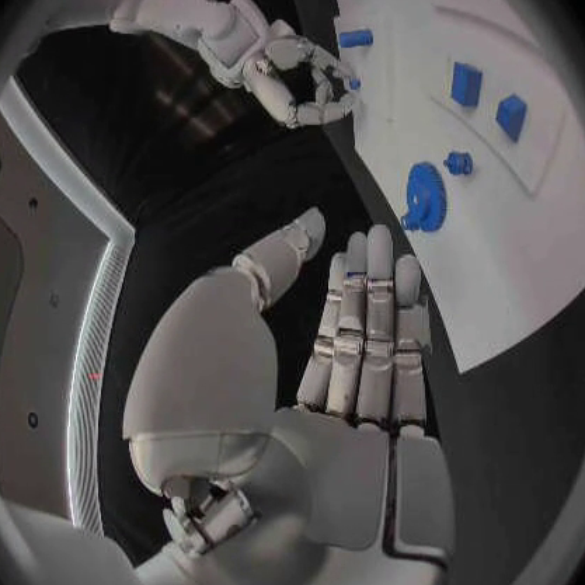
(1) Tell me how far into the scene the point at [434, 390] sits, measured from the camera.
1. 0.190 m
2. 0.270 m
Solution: 2.
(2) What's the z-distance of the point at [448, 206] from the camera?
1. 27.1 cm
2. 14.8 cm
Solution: 2.
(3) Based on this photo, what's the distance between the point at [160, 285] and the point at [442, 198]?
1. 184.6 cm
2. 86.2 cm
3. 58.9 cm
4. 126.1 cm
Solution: 4.
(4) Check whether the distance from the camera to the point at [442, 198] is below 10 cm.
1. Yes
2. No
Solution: 2.
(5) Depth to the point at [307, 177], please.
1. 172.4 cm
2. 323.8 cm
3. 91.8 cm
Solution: 3.
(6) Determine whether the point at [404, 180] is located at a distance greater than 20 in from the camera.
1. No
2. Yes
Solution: 1.
